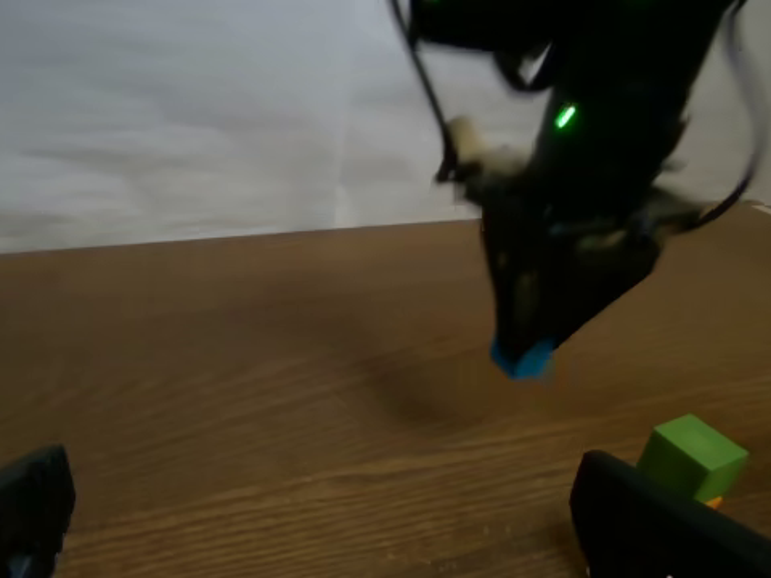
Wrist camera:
Prompt: Does the green cube near (x=693, y=459) appear on the right-hand side relative to the gripper? Yes or no?
Response: yes

Prompt: Find the depth of the green cube near (x=693, y=459).
Response: 23.5 centimeters

